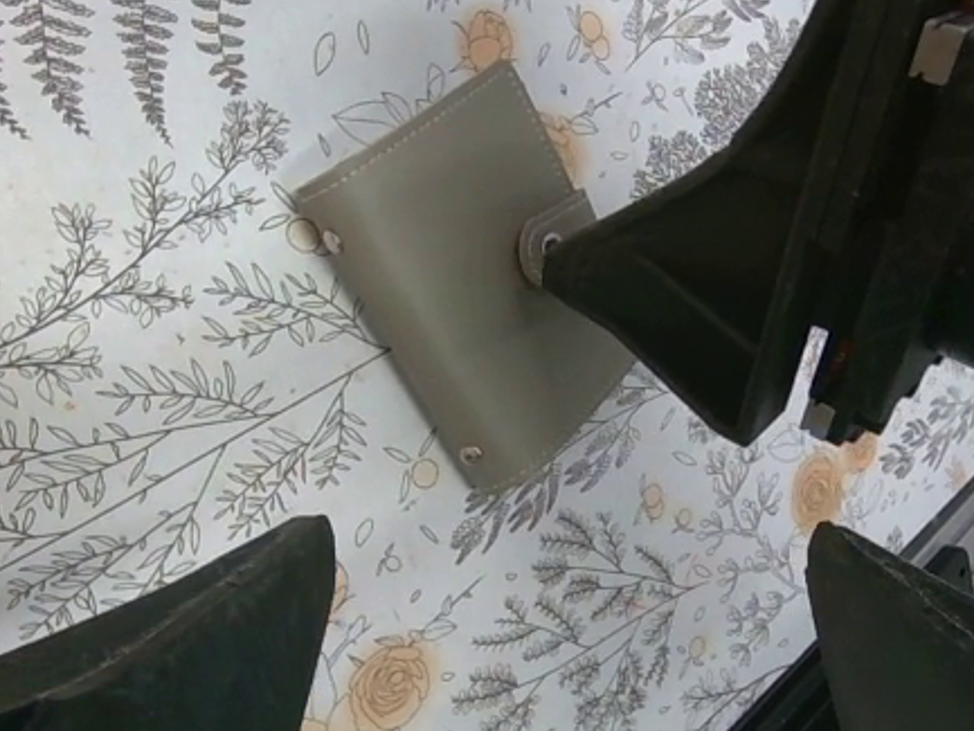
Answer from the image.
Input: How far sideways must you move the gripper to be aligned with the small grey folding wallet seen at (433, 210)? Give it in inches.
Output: left 1.5 inches
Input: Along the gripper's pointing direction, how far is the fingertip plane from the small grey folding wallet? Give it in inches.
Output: 4.7 inches
